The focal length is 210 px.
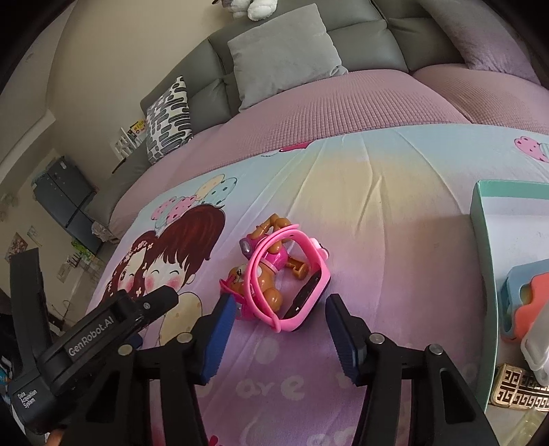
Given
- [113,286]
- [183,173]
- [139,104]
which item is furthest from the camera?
[139,104]

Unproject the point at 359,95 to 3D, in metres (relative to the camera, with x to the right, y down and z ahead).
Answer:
(0.160, -0.292, 0.321)

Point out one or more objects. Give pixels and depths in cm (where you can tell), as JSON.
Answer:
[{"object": "brown-and-pink toy dog", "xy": [264, 270], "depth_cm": 13.4}, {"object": "white watch strap", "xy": [539, 347]}, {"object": "pink smartwatch", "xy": [305, 288], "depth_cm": 12.6}, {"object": "teal-rimmed box", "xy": [480, 219]}]

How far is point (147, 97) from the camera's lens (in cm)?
100.9

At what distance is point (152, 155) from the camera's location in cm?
95.3

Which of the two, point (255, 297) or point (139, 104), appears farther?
point (139, 104)

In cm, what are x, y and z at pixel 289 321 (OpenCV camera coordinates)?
(0.6, 4.4, 11.3)

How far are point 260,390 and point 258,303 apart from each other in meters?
0.06

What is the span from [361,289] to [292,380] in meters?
0.07

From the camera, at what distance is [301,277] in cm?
14.1

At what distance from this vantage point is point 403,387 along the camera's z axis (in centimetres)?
7.6

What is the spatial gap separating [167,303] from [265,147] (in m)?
0.31

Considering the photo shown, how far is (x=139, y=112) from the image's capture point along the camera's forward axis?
45.92 inches

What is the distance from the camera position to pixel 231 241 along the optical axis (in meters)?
0.20

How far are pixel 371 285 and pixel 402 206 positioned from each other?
2.63 inches

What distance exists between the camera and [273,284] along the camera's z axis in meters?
0.13

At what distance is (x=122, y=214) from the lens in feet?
2.69

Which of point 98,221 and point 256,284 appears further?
point 98,221
